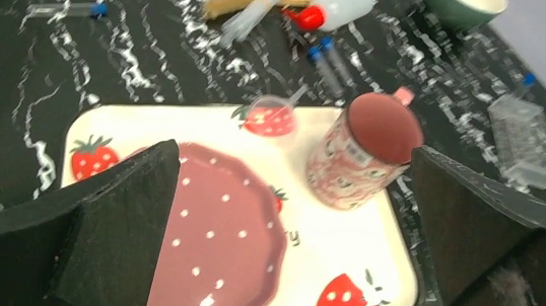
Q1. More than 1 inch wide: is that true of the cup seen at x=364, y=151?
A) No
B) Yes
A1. B)

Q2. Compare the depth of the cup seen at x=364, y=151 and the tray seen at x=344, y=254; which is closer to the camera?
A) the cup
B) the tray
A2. A)

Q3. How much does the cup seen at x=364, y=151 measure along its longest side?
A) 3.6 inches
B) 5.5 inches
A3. B)

